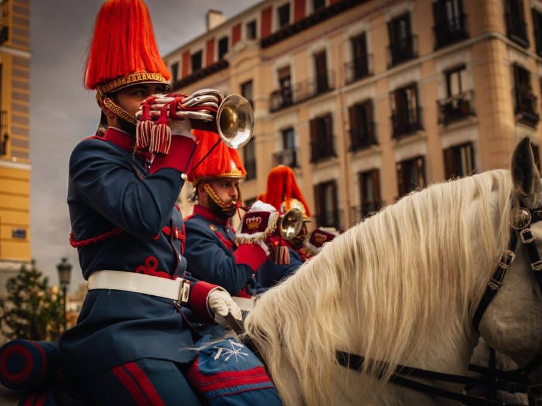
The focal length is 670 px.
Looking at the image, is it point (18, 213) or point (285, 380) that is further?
point (18, 213)

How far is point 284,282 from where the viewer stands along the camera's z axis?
8.56 ft

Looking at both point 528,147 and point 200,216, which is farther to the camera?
point 200,216

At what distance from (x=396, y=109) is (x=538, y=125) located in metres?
4.63

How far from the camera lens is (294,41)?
2663cm

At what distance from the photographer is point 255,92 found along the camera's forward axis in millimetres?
27638

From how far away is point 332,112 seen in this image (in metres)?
25.3

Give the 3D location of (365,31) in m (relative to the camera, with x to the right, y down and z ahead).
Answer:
(3.43, -6.26, 24.27)

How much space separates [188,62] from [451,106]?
14.5m

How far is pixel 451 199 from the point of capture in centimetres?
241

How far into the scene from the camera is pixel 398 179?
2271cm

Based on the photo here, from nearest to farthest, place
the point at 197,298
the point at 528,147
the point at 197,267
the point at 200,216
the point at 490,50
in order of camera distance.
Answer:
the point at 528,147 → the point at 197,298 → the point at 197,267 → the point at 200,216 → the point at 490,50

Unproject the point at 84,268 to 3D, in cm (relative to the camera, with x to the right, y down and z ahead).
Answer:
(-69, 24, 247)

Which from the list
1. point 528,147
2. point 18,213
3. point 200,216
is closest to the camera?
point 528,147

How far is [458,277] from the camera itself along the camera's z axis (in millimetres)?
2337

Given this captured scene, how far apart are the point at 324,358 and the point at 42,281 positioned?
1395cm

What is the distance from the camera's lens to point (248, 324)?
250 centimetres

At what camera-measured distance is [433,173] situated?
21839 mm

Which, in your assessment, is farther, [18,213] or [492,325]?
[18,213]

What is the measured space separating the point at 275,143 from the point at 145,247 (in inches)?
979

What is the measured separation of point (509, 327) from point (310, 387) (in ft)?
2.29

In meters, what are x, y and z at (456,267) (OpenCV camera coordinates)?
(0.65, 0.23, 2.34)

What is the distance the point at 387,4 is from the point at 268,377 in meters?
22.8
